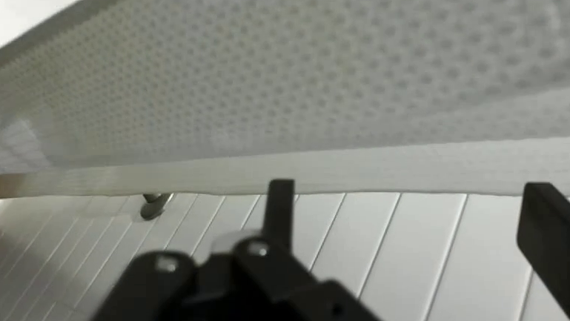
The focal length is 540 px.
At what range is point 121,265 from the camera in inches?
33.92

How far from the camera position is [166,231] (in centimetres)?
83.6

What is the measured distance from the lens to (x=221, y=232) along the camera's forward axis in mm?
744

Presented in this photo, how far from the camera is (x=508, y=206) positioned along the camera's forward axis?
475 mm

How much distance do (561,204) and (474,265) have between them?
33.8cm

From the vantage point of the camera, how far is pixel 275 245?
0.120 metres

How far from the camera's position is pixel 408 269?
1.644ft

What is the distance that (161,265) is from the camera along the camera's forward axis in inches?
4.33

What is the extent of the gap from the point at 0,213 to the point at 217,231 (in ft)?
3.278

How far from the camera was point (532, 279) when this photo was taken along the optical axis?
41.6 centimetres

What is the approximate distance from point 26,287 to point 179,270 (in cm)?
107.4

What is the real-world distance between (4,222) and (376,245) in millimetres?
1179

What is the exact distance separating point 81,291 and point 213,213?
281 millimetres

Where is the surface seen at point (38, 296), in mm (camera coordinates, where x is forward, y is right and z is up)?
(990, -434, -241)

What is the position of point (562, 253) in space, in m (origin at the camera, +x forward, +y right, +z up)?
(0.136, 0.071, -0.024)

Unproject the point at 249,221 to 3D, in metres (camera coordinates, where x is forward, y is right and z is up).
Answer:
(0.719, -0.046, -0.080)

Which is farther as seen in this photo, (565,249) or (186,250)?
(186,250)

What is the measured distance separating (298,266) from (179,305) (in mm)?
25

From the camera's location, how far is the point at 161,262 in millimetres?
111
